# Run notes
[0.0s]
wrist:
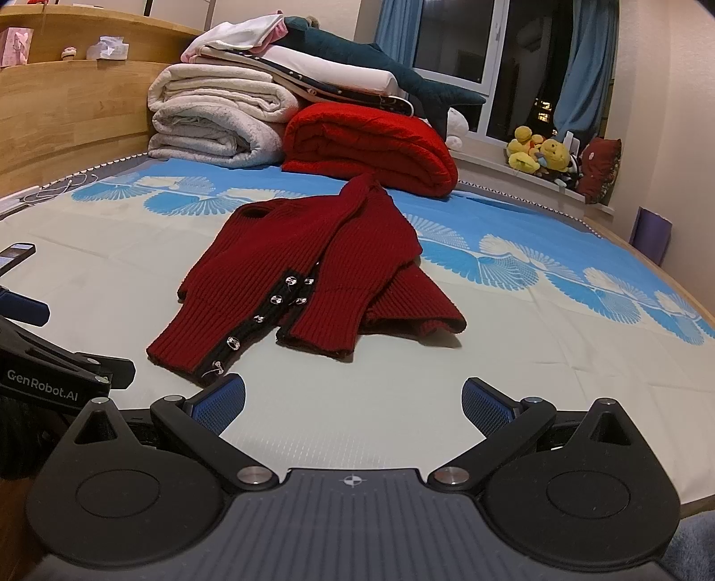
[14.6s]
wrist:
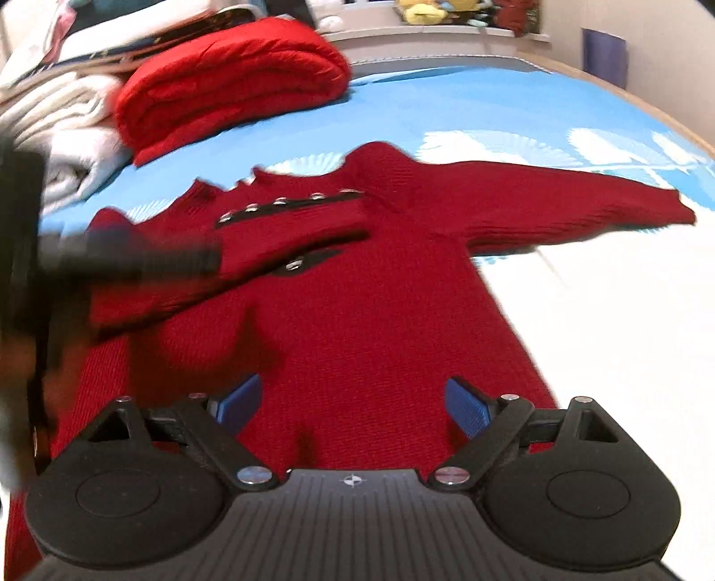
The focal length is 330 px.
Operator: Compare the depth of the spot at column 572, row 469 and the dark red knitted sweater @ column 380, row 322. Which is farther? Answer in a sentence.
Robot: Of the spot at column 572, row 469 and the dark red knitted sweater @ column 380, row 322, the more remote from the camera is the dark red knitted sweater @ column 380, row 322.
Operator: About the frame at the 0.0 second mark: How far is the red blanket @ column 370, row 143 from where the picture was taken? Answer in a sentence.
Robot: The estimated depth of the red blanket @ column 370, row 143 from the camera is 978 millimetres.
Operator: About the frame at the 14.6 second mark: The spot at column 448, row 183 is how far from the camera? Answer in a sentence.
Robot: In camera coordinates, the spot at column 448, row 183 has a depth of 351 millimetres.
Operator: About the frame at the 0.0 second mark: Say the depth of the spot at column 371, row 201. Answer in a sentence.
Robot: Measured from the camera, the spot at column 371, row 201 is 630 millimetres away.
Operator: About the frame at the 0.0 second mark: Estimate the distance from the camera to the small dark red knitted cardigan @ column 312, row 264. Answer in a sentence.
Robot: From the look of it, the small dark red knitted cardigan @ column 312, row 264 is 392 millimetres from the camera.
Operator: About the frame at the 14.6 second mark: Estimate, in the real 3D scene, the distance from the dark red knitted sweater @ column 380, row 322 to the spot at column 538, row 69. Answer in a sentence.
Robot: A straight line from the dark red knitted sweater @ column 380, row 322 to the spot at column 538, row 69 would be 1245 millimetres long.
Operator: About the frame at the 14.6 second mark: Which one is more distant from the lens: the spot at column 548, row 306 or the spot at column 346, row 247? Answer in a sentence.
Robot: Comparing how far the spot at column 548, row 306 and the spot at column 346, row 247 are from the camera, the farther is the spot at column 346, row 247.
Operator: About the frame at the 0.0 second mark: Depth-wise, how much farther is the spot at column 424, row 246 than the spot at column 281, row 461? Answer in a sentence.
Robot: With the spot at column 281, row 461 set to zero depth, the spot at column 424, row 246 sits at 410 millimetres.
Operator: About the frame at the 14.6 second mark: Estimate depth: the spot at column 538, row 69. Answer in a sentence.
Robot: From where the picture was taken, the spot at column 538, row 69 is about 869 millimetres away.
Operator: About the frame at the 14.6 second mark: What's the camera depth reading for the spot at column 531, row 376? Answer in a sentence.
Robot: Measured from the camera, the spot at column 531, row 376 is 205 millimetres away.
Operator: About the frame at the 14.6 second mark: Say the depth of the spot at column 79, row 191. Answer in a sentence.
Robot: From the lens, the spot at column 79, row 191 is about 628 millimetres away.
